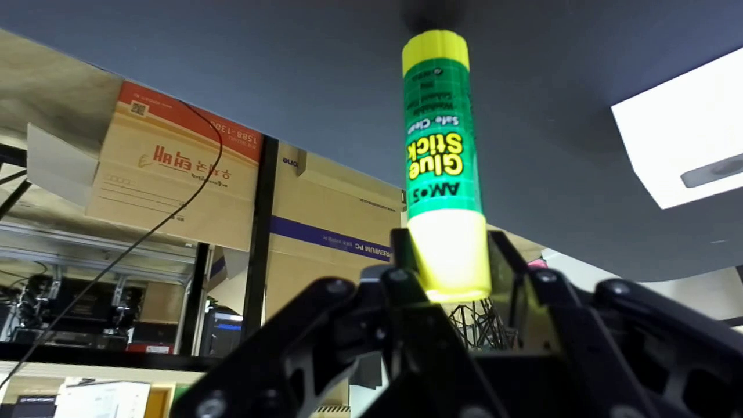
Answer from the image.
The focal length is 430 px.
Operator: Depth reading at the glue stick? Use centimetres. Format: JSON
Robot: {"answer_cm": 17}
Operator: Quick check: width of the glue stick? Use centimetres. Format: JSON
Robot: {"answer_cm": 3}
